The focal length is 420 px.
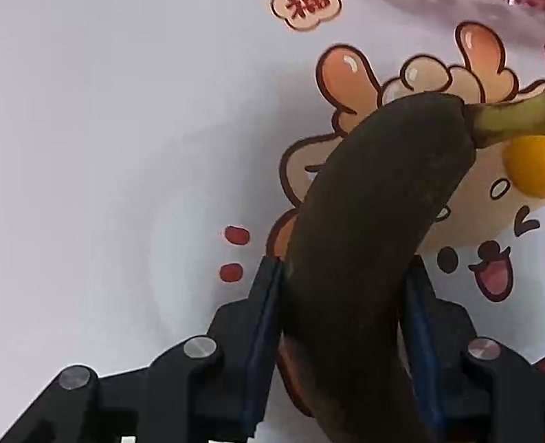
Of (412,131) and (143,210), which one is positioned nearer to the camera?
(412,131)

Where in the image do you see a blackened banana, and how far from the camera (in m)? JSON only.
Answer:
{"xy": [377, 246], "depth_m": 0.103}

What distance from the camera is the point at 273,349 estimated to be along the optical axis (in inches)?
3.84

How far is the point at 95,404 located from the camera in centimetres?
7.4

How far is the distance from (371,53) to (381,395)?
0.482 feet

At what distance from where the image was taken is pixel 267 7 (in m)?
0.190

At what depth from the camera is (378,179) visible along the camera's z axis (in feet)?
0.345

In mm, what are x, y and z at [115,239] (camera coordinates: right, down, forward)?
(-64, 9, 164)

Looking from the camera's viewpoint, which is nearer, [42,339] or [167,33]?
[42,339]

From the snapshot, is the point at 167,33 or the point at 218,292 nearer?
the point at 218,292

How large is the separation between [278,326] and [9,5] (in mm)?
251

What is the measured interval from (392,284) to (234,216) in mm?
78

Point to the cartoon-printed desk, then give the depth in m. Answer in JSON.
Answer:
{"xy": [61, 108], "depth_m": 0.181}

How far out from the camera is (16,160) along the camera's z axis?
0.176 metres

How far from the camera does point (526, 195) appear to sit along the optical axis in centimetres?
15.1

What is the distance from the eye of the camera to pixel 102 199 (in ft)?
0.554

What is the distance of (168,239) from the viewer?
0.163 metres

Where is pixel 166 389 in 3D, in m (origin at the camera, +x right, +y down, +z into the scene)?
(-0.020, 0.032, 0.073)

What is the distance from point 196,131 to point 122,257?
6.0 centimetres
